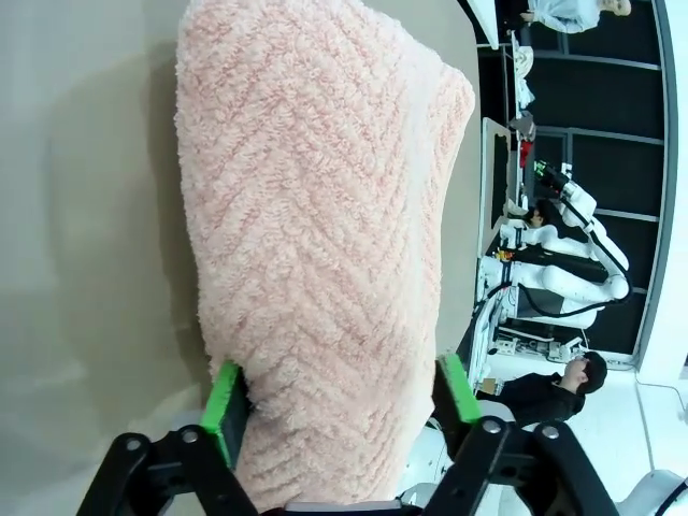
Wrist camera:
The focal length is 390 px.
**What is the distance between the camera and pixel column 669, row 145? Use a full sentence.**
Pixel column 669, row 145 sits 310.9 centimetres from the camera.

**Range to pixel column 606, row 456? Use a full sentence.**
The distance from the camera to pixel column 606, row 456 is 278.0 centimetres.

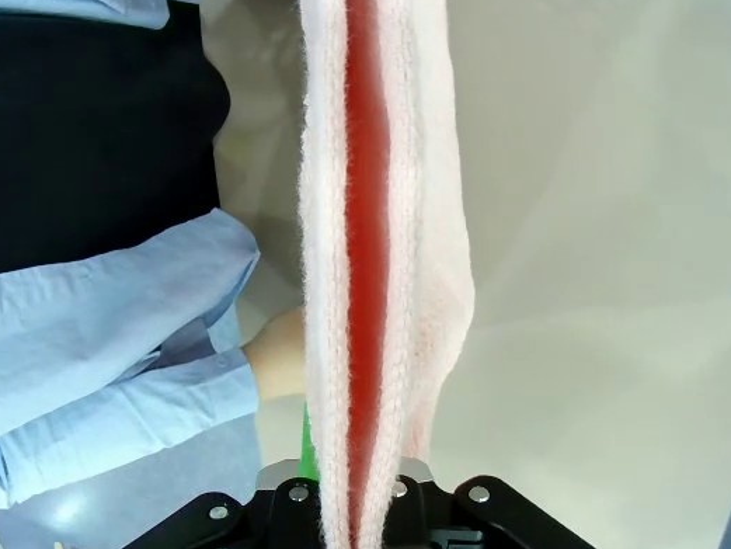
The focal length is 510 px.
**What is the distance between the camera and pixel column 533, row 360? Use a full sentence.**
Pixel column 533, row 360 sits 48.8 centimetres from the camera.

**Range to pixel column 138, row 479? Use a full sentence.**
The distance from the camera to pixel column 138, row 479 is 180.7 centimetres.

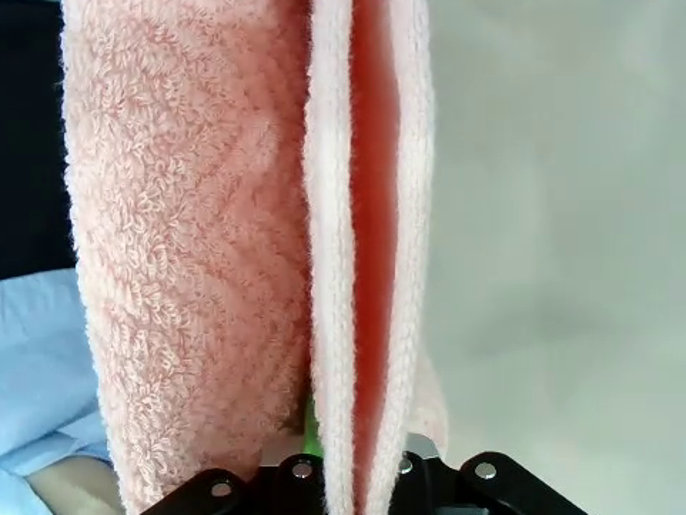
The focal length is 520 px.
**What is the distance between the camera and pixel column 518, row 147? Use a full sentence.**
Pixel column 518, row 147 sits 44.6 centimetres from the camera.

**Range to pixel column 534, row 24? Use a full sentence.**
The distance from the camera to pixel column 534, row 24 is 41.5 centimetres.

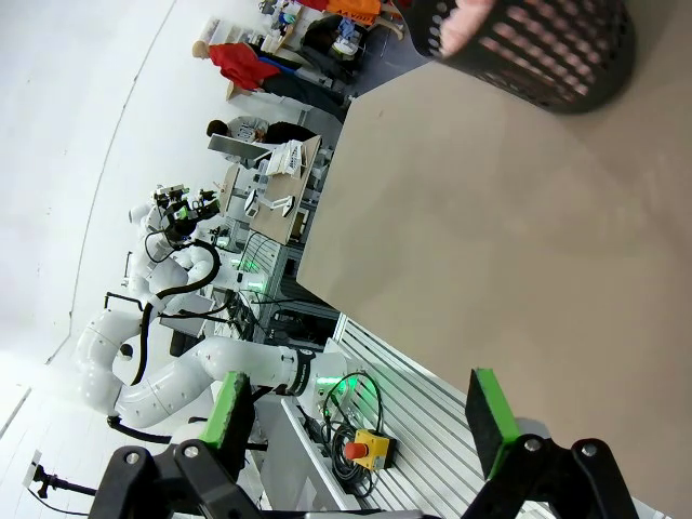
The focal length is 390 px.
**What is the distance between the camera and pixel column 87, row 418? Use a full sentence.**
Pixel column 87, row 418 sits 255.0 centimetres from the camera.

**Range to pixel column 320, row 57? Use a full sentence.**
The distance from the camera to pixel column 320, row 57 is 325.9 centimetres.

